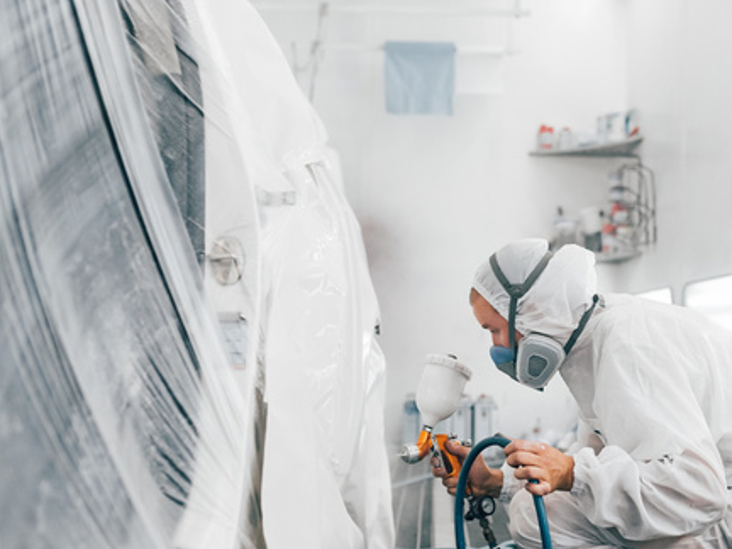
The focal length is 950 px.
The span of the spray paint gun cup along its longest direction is 0.2 m.
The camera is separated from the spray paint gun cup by 1.7 m.
